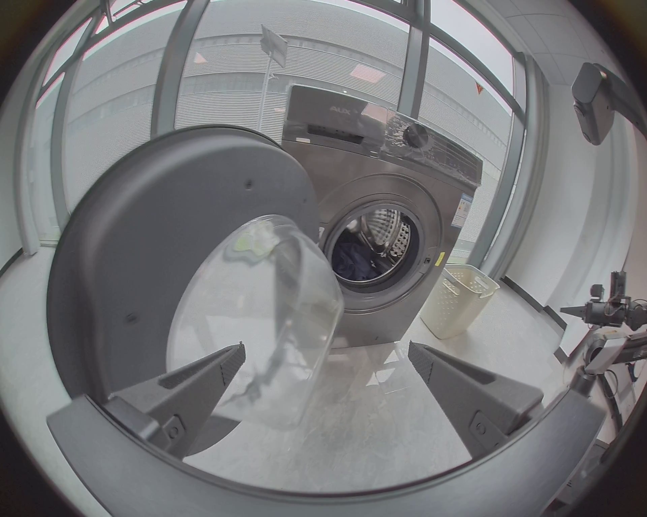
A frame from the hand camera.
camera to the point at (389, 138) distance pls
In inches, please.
about 12.6 in

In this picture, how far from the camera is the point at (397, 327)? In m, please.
about 0.691 m

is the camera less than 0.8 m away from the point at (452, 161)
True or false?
true

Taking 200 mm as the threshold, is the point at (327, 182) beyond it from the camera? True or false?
true

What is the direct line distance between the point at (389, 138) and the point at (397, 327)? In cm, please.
about 69.6 cm

